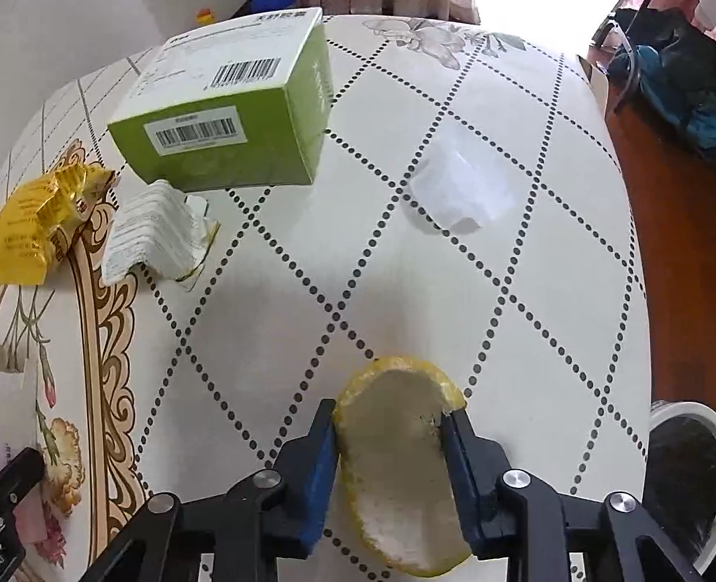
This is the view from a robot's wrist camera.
Seen from the camera, the point at 646,382 lies at a depth of 11.8 centimetres.
In this image, the depth of the point at 112,464 is roughly 12.7 centimetres.
A string stretched from the point at 533,96 to the point at 382,135 would measure 10.0 centimetres.
The range from the camera to the point at 533,96 is 17.5 centimetres.
The range from the camera to the point at 382,135 is 17.0 centimetres.
